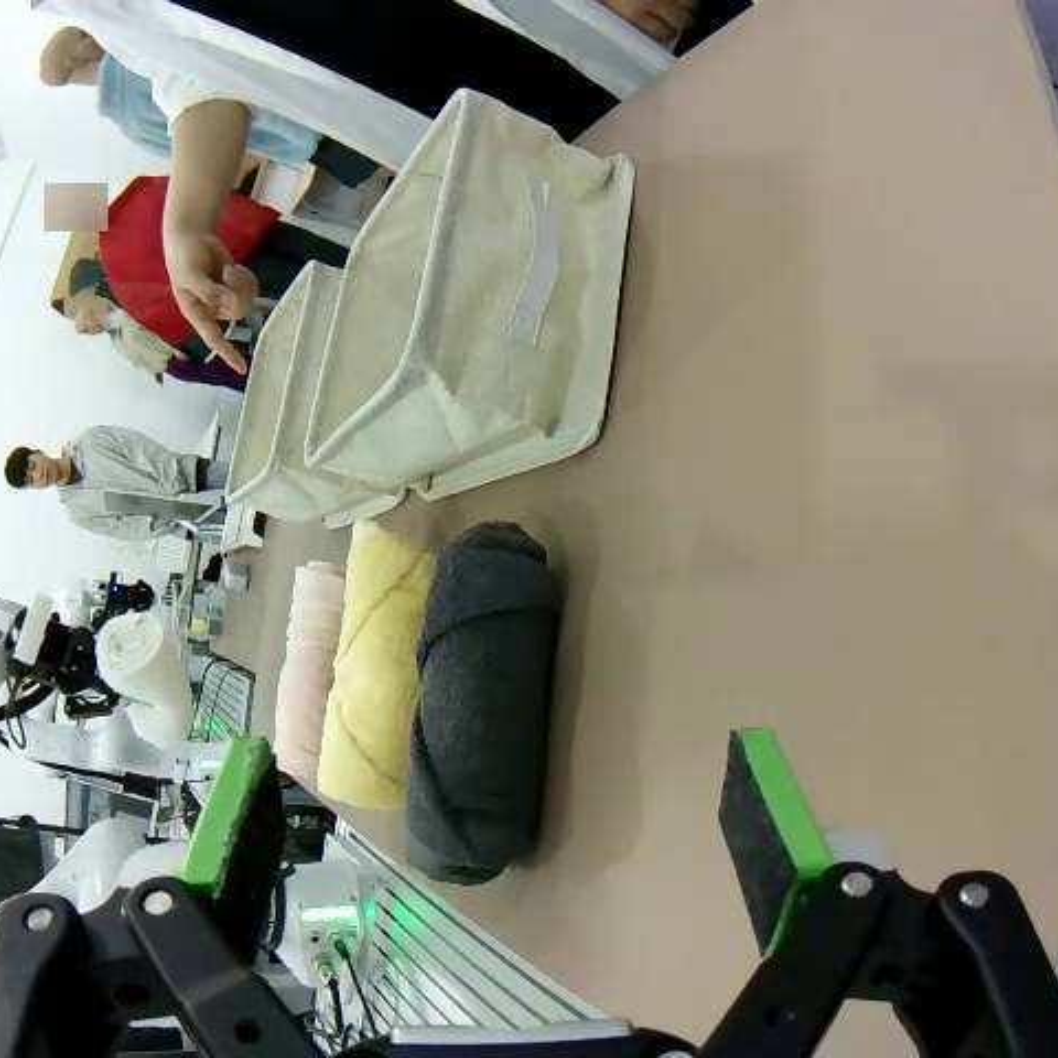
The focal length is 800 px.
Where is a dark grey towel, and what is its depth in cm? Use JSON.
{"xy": [483, 706], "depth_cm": 44.7}
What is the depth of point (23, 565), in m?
4.83
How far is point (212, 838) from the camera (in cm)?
10.7
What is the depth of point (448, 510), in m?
0.68
